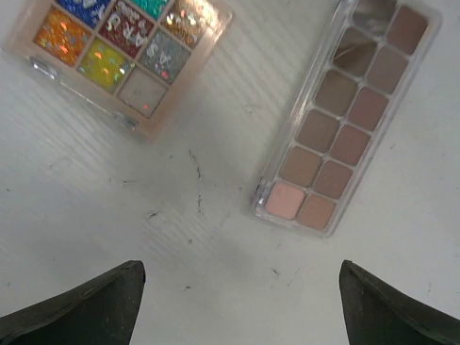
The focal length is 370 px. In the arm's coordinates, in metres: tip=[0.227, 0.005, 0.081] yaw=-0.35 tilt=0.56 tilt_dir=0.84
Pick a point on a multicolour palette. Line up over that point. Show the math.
Multicolour palette: pixel (120, 47)
Spot straight below the gripper: (219, 215)
Offset right in the image: about -0.043 m
Offset up in the image: about 0.085 m
Image right, in the arm's axes = (cos(yaw), sin(yaw)) = (cos(-0.35), sin(-0.35)) = (0.939, -0.343)
Image up, in the arm's axes = (-sin(yaw), cos(yaw)) = (0.343, 0.939)
Move = offset right * image right + offset up * image up = -0.043 * (0.939, -0.343) + 0.085 * (0.343, 0.939) = (-0.011, 0.095) m
Goal = tip + move = (0.227, 0.005) + (-0.011, 0.095) = (0.216, 0.100) m
Distance to move = sqrt((-0.011)^2 + 0.095^2) = 0.096 m
Lined up before moving (within 0.02 m)? 0.096 >= 0.02, so no
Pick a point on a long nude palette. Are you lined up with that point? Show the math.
Long nude palette: pixel (347, 112)
Spot straight below the gripper: (219, 215)
Offset right in the image: about 0.069 m
Offset up in the image: about 0.056 m
Image right, in the arm's axes = (cos(yaw), sin(yaw)) = (cos(-0.35), sin(-0.35)) = (0.939, -0.343)
Image up, in the arm's axes = (-sin(yaw), cos(yaw)) = (0.343, 0.939)
Move = offset right * image right + offset up * image up = 0.069 * (0.939, -0.343) + 0.056 * (0.343, 0.939) = (0.084, 0.029) m
Goal = tip + move = (0.227, 0.005) + (0.084, 0.029) = (0.311, 0.034) m
Distance to move = sqrt(0.084^2 + 0.029^2) = 0.089 m
Lined up (within 0.02 m)? 0.089 >= 0.02, so no
